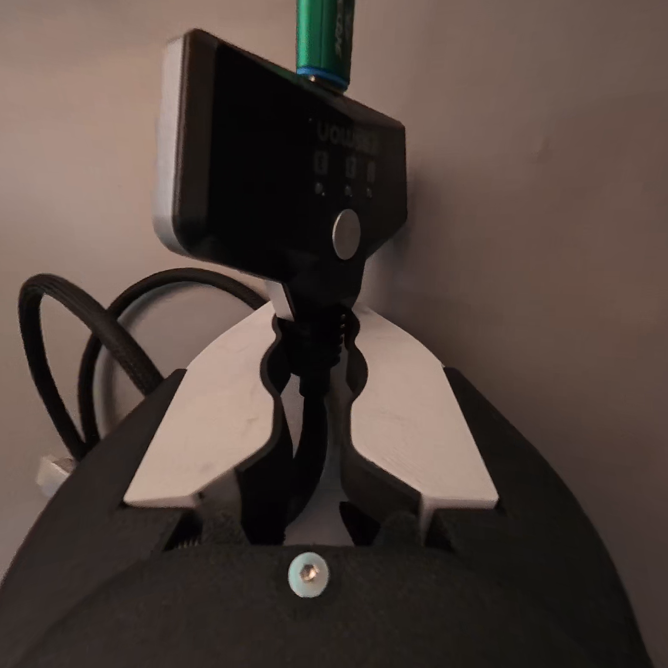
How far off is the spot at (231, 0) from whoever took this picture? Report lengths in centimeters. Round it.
Estimated at 16cm.

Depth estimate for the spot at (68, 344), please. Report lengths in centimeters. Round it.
About 19cm from the camera.

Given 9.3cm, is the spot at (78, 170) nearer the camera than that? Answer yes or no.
No.

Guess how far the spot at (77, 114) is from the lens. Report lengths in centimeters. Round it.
19cm.

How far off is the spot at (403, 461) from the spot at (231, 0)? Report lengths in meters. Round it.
I'd say 0.21m.

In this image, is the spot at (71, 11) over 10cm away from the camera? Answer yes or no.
Yes.

